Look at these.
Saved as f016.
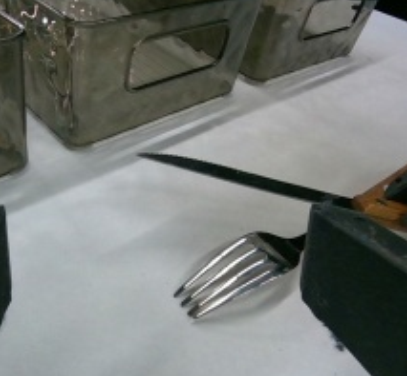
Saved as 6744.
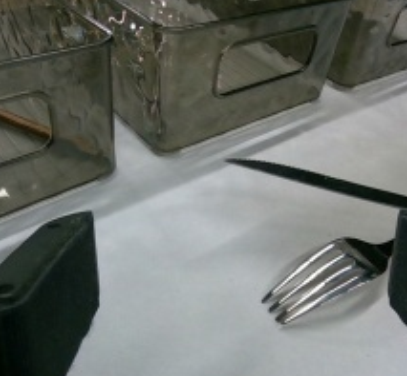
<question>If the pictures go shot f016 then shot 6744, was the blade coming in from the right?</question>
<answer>no</answer>
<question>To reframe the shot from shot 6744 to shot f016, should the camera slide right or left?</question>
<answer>right</answer>
